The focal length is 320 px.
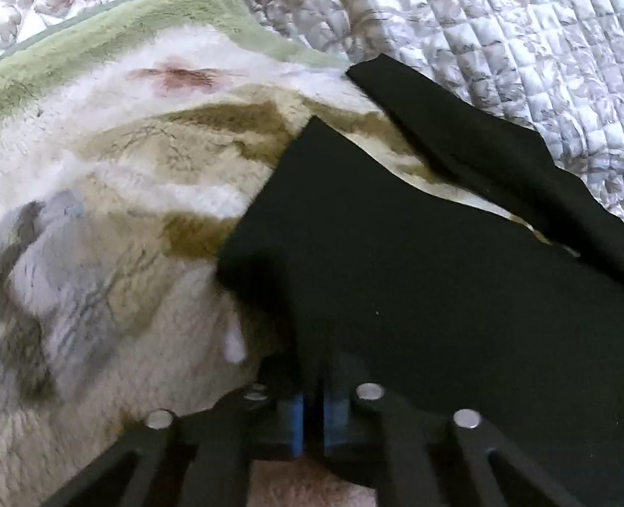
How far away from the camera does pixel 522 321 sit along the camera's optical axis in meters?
0.13

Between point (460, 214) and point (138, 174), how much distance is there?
16.9cm

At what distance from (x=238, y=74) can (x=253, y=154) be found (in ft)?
0.30

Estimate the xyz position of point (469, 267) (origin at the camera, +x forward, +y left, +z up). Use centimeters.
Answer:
(14.6, -8.0, -0.8)

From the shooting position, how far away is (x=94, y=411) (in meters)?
0.07

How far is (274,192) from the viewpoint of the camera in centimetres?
13.2

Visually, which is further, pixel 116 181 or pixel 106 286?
pixel 116 181

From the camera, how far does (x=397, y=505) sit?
0.04 m

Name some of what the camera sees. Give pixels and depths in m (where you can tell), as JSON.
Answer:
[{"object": "black fabric pants", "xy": [458, 303], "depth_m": 0.132}, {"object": "grey-white quilted bedspread", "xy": [546, 20]}]

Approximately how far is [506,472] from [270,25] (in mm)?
422

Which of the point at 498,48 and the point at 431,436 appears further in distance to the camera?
the point at 498,48

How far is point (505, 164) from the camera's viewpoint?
0.19 m

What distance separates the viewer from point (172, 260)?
0.315 feet

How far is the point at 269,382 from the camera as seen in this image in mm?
87

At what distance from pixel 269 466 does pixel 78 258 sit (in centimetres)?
9.4

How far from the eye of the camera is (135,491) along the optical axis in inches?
1.69

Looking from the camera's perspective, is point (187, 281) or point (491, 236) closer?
point (187, 281)

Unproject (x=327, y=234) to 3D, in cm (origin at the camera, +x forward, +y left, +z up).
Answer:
(13.1, -0.6, 0.8)
